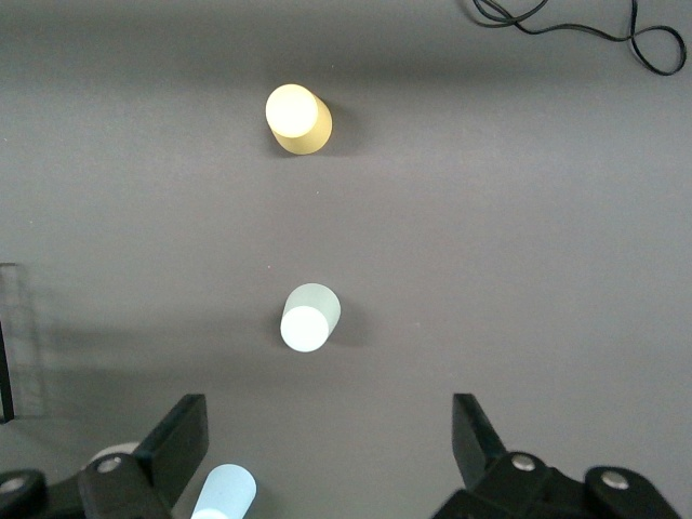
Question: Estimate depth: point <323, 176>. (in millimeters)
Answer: 545

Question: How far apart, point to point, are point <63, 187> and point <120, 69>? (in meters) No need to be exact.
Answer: 0.18

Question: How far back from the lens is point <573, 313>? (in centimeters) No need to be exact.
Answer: 56

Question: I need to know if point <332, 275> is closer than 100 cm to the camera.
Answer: yes

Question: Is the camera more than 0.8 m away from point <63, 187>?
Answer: no

